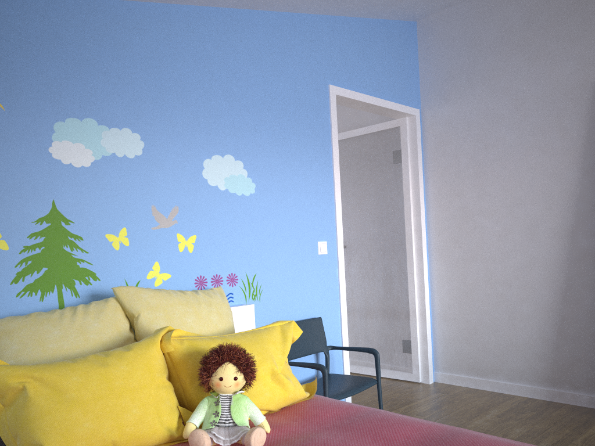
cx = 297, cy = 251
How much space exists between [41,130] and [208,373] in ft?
4.00

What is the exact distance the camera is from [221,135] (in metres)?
2.69

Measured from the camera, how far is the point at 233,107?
9.04 feet

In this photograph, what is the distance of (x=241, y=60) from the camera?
280 centimetres

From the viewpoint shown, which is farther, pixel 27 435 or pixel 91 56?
pixel 91 56

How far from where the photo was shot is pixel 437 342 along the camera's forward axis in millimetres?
4000

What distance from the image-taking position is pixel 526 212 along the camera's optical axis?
11.4 feet

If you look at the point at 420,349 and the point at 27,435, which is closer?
the point at 27,435

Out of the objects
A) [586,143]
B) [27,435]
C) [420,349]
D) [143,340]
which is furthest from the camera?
[420,349]

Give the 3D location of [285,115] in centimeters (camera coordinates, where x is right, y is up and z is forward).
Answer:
(-7, 80, 302)

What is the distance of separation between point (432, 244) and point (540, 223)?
0.83m

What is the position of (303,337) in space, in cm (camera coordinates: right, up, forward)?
(3, -50, 296)

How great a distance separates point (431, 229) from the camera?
400cm

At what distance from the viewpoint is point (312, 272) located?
3.13 meters

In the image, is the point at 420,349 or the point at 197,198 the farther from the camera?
the point at 420,349

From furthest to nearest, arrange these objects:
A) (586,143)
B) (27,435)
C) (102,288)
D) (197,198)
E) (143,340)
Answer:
(586,143) > (197,198) > (102,288) > (143,340) > (27,435)

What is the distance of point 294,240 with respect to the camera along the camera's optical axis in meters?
3.03

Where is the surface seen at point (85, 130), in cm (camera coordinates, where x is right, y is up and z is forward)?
(-91, 52, 220)

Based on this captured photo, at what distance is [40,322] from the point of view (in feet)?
6.01

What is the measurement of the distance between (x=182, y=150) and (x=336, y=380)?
1.50m

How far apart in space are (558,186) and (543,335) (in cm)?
99

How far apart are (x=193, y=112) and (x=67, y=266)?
98 cm

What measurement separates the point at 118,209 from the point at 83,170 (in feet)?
0.72
